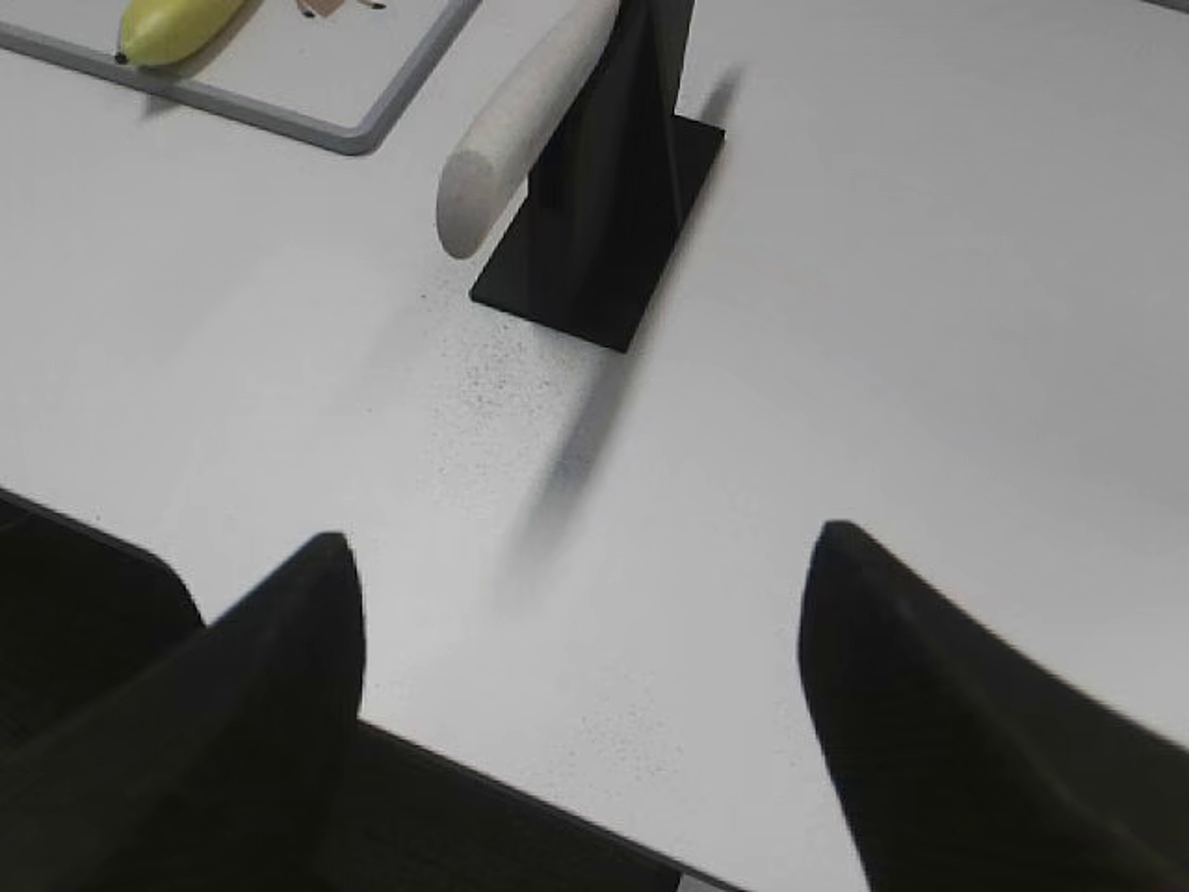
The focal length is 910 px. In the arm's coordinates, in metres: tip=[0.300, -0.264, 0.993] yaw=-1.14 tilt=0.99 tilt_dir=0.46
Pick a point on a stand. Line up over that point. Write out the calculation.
Stand: at (604, 184)
Spot straight below the gripper: (606, 836)
Offset right in the image ~ 0.005 m
Offset up in the image ~ 0.241 m
Image right, in the arm's axes = (cos(yaw), sin(yaw)) = (cos(-1.14), sin(-1.14)) = (0.418, -0.909)
Image up, in the arm's axes = (-sin(yaw), cos(yaw)) = (0.909, 0.418)
Move = offset right * image right + offset up * image up = 0.005 * (0.418, -0.909) + 0.241 * (0.909, 0.418) = (0.221, 0.096) m
Goal = tip + move = (0.300, -0.264) + (0.221, 0.096) = (0.521, -0.168) m
Distance to move = sqrt(0.221**2 + 0.096**2) = 0.241 m
Lined up before the move (within 0.02 m)? 0.241 >= 0.02, so no
